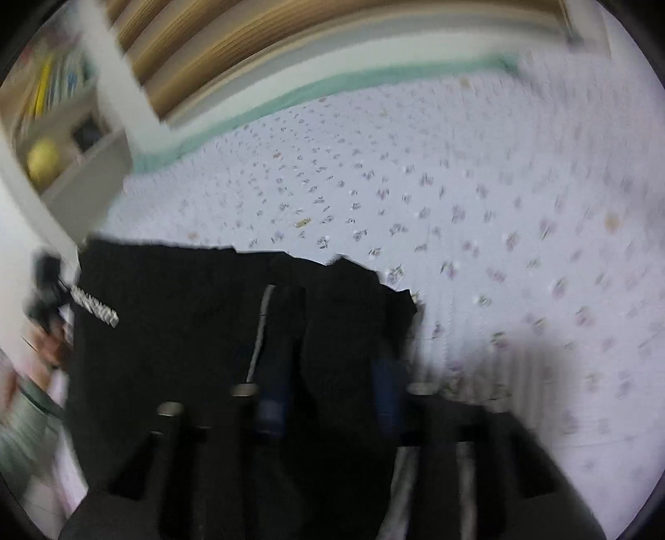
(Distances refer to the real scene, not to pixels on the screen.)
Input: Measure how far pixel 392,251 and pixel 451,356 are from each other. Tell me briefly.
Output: Looks like 10.4 cm.
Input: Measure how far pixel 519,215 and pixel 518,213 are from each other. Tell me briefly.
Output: Looks like 0.3 cm.
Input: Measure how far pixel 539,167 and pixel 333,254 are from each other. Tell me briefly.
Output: Looks like 25.1 cm.
